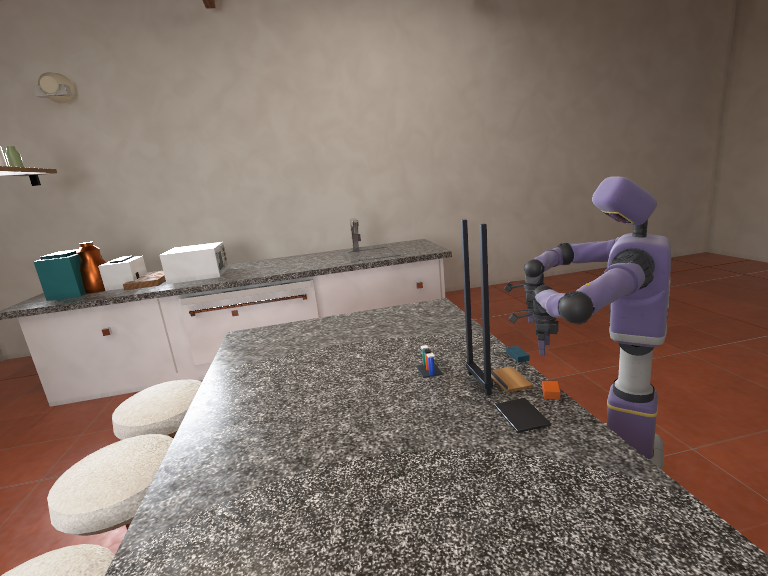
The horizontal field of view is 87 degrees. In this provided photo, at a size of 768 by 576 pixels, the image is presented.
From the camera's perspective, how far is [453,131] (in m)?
5.293

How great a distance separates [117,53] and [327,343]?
4564 mm

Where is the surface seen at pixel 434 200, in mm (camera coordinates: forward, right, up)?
(5474, 688, 1191)

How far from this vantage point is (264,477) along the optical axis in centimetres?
110.3

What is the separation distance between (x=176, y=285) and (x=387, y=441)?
3155mm

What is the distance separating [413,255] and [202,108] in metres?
3.074

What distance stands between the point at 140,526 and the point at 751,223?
25.577ft

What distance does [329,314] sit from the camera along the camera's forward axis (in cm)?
394.3

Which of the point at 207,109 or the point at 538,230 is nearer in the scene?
the point at 207,109

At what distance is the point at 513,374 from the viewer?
1481 mm

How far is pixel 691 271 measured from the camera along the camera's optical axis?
18.510 feet

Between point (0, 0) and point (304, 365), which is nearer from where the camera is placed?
point (304, 365)

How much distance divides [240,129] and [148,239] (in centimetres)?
174.8

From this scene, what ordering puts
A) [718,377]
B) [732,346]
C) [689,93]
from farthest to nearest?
[689,93]
[732,346]
[718,377]

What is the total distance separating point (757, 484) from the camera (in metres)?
2.079

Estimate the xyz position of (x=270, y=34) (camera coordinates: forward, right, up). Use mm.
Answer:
(4622, -1305, 2914)

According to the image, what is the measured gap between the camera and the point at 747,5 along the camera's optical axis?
547.4cm

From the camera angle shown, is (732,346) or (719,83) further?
(719,83)

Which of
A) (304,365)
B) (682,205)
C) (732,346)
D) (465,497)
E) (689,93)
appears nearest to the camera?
(465,497)

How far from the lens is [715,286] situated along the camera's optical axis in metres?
4.966

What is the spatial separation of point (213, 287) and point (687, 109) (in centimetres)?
687.5

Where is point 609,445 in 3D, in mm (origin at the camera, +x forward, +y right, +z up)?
(1091, 612, -427)

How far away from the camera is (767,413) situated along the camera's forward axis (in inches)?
102.47
